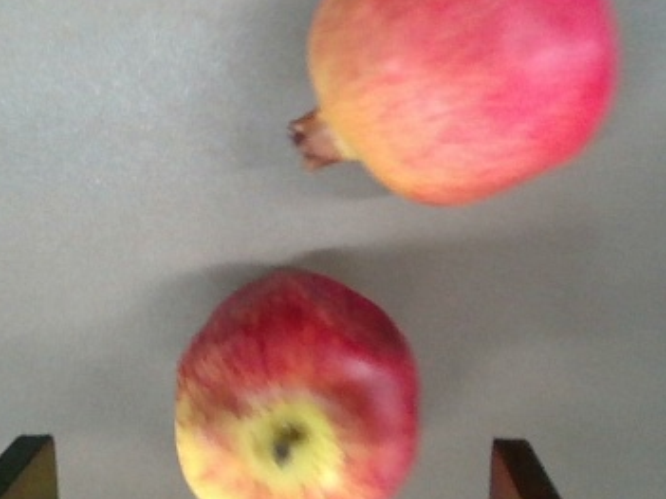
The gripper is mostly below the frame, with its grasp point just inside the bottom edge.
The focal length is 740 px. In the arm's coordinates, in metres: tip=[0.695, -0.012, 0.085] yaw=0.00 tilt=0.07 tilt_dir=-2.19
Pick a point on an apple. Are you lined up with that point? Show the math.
Apple: pixel (296, 406)
Where the gripper would land: (283, 427)
Gap right in the picture ≈ 0.004 m
Gap up in the picture ≈ 0.006 m
Picture right, in the arm's axes = (cos(yaw), sin(yaw)) = (cos(0.00), sin(0.00)) = (1.000, 0.000)
Picture up, in the arm's axes = (-sin(yaw), cos(yaw)) = (0.000, 1.000)
Move = gap right · picture right + gap up · picture up = 0.004 · (1.000, 0.000) + 0.006 · (0.000, 1.000) = (0.004, 0.006) m
Goal = tip + move = (0.695, -0.012) + (0.004, 0.006) = (0.699, -0.006) m
Length of the move = √(0.004² + 0.006²) = 0.007 m
Lined up (within 0.02 m)? 0.007 < 0.02, so yes
